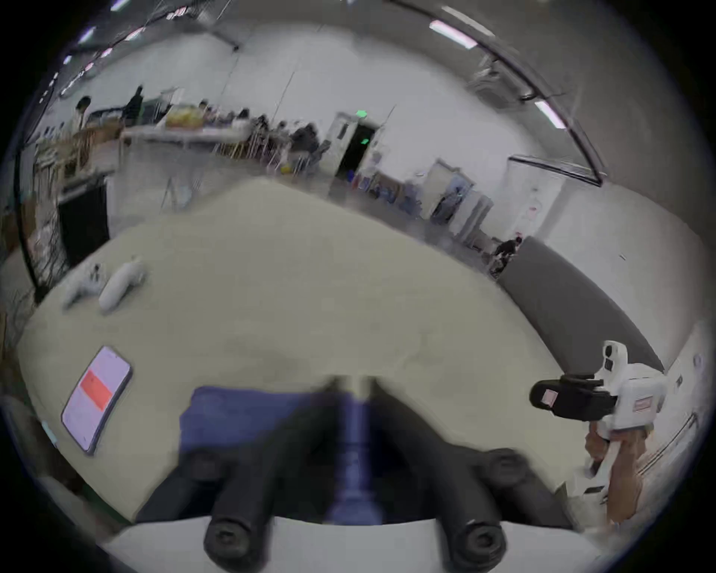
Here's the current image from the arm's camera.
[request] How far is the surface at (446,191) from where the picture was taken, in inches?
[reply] It's about 268.3 inches away.
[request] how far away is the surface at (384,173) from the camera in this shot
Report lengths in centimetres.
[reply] About 642.5 centimetres.
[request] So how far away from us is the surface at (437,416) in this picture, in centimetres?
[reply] I'd estimate 37.1 centimetres.
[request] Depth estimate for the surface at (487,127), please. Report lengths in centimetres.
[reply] Estimated at 521.9 centimetres.
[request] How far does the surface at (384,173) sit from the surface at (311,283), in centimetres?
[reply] Looks like 706.0 centimetres.
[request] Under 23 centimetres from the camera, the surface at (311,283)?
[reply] No.
